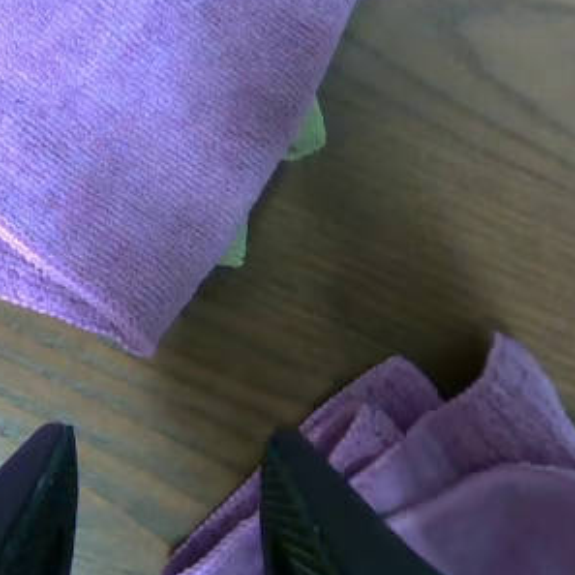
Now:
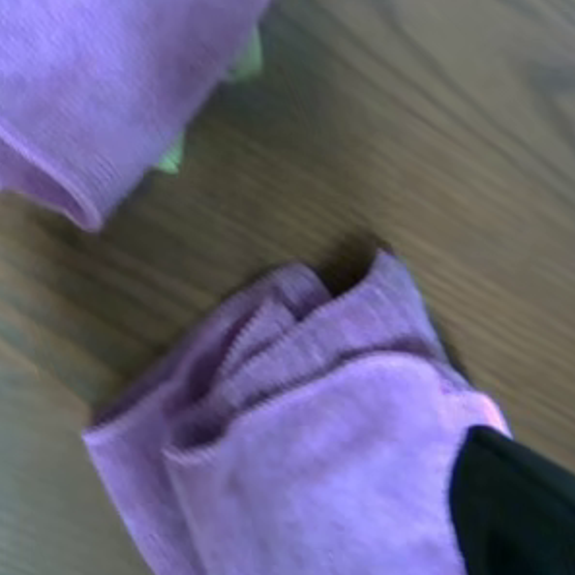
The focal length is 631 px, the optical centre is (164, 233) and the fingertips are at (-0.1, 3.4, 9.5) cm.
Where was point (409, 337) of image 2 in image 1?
[545, 443]
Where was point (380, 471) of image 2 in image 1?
out of view
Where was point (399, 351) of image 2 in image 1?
[535, 462]
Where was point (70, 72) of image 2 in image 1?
[106, 182]
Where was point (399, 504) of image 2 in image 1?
out of view
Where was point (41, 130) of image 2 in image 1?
[77, 251]
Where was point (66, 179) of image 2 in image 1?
[106, 304]
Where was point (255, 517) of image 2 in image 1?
out of view
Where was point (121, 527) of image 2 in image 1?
out of view
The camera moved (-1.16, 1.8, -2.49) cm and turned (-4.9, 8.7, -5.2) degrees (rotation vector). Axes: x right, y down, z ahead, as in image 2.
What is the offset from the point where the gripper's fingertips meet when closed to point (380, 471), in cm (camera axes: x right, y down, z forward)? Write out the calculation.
In image 1: out of view, so can't triangulate
Estimated depth ≈ 23.6 cm
Right of the camera ≈ 8.2 cm
Down from the camera ≈ 9.0 cm
From the fingertips = (right, down, depth) - fingertips = (8.2, 9.0, 23.6) - (-0.1, 3.4, 9.5) = (8.3, 5.6, 14.1) cm
Between the fingers? no
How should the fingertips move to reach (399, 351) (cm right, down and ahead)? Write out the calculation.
In image 1: (535, 462)
Lens distortion: small
With the camera's turn undone = (535, 462) rotated by (4.9, -8.7, 5.2) degrees = (391, 414)
Parallax in y = 414 - 351 = 63 px
Pixels from centre = 414 - 233 = 181 px
Depth = (focal length × move down - pixels from centre × move ahead) / parallax = (631 × 1.8 - 181 × (-2.49)) / 63 = (1135.8 - (-450.69)) / 63 = 1586.49 / 63 = 25.2 cm
Right of the camera = (x - centre x) × depth / focal length = (399 - 164) × 25.2 / 631 = 9.4 cm
Down from the camera = (y - centre y) × depth / focal length = (351 - 233) × 25.2 / 631 = 4.7 cm
From the fingertips = (right, down, depth) - fingertips = (9.4, 4.7, 25.2) - (-0.1, 3.4, 9.5) = (9.5, 1.3, 15.7) cm
Between the fingers? no
